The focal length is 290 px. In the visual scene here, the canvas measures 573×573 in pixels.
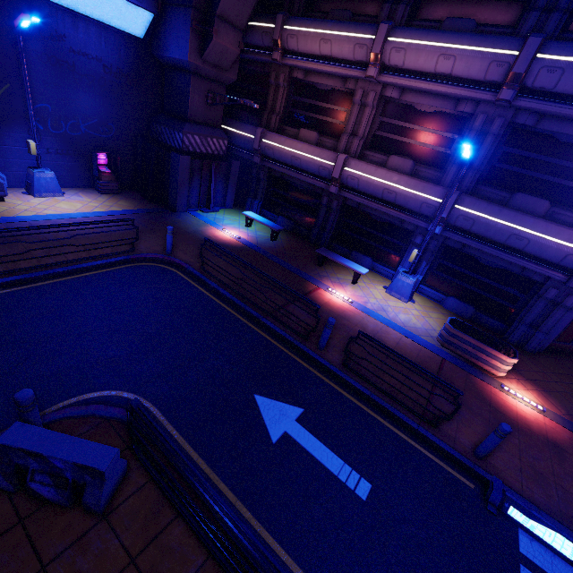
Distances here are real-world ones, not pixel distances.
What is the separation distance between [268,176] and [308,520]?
1587 cm

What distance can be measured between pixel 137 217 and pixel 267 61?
10.3m

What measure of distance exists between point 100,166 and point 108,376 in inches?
495

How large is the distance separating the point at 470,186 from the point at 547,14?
517cm

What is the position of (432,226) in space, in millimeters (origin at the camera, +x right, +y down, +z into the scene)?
(5864, -2421, 11477)

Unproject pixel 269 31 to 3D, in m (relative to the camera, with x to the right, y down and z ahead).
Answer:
(-0.77, -11.88, 13.36)

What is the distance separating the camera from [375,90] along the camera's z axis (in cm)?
1220

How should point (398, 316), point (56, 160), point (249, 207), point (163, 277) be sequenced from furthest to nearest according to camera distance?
point (249, 207) > point (56, 160) > point (398, 316) > point (163, 277)

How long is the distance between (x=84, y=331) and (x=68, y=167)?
1079cm

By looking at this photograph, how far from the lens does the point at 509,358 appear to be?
353 inches

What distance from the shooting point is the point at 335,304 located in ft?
35.3

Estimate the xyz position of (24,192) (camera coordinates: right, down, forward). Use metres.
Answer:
(-11.17, -4.03, 12.22)

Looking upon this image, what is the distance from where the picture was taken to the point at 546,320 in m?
11.0

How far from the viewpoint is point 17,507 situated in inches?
153

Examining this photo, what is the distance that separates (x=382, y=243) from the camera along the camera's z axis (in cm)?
1424

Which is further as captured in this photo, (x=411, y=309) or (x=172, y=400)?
(x=411, y=309)

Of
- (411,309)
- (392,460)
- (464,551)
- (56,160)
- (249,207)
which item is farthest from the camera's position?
(249,207)

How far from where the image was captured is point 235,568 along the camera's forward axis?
12.8ft

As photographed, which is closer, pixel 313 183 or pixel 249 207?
pixel 313 183

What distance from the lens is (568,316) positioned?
1077 centimetres

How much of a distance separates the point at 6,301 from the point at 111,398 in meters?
4.23

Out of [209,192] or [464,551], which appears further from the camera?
[209,192]

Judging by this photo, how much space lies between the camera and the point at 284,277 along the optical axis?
11570 mm
